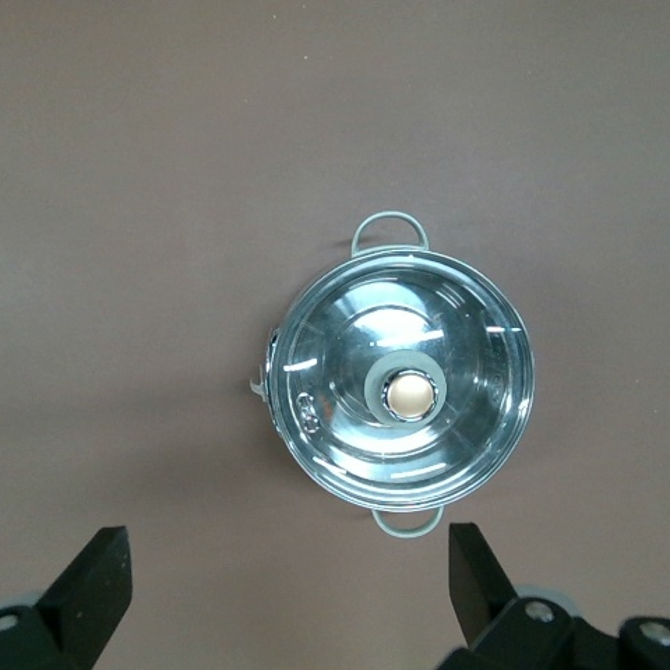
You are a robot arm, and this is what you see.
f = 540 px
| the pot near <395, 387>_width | 246 millimeters |
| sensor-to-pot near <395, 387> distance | 442 millimeters |
